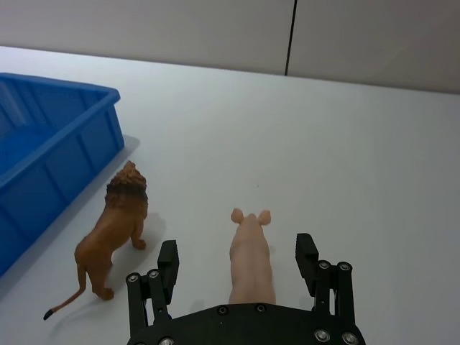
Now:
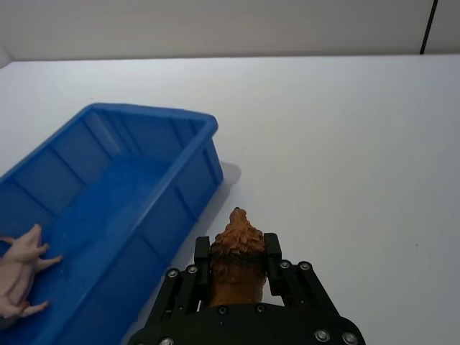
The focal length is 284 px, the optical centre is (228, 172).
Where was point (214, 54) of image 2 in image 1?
[127, 55]
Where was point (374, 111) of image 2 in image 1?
[247, 107]
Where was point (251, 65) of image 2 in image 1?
[159, 67]
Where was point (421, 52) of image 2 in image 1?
[285, 74]
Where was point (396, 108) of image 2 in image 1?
[262, 107]
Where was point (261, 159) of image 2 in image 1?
[158, 134]
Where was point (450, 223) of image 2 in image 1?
[280, 174]
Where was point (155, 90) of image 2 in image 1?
[67, 78]
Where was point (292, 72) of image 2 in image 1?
[192, 76]
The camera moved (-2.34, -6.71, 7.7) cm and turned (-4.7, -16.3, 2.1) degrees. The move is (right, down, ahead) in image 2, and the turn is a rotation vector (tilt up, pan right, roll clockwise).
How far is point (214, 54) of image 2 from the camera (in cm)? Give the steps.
Match in image 1: (127, 55)
Lens distortion: small
Without the rotation = (127, 55) rotated by (4.7, 16.3, -2.1) degrees = (205, 37)
Parallax in y = 37 - 54 = -17 px
Pixels from centre = 37 - 172 = -135 px
Depth = (focal length * move down - pixels from centre * move ahead) / parallax = (284 * (-6.71) - (-135) * 7.7) / (-17) = (-1905.64 - (-1039.5)) / (-17) = -866.14 / (-17) = 50.9 cm
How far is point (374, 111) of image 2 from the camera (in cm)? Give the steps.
Match in image 1: (247, 107)
Lens distortion: small
Without the rotation = (247, 107) rotated by (4.7, 16.3, -2.1) degrees = (330, 75)
Parallax in x = 330 - 374 = -44 px
Pixels from centre = 330 - 228 = 102 px
Depth = (focal length * move right - pixels from centre * move ahead) / parallax = (284 * (-2.34) - 102 * 7.7) / (-44) = (-664.56 - 785.4) / (-44) = -1449.96 / (-44) = 33.0 cm
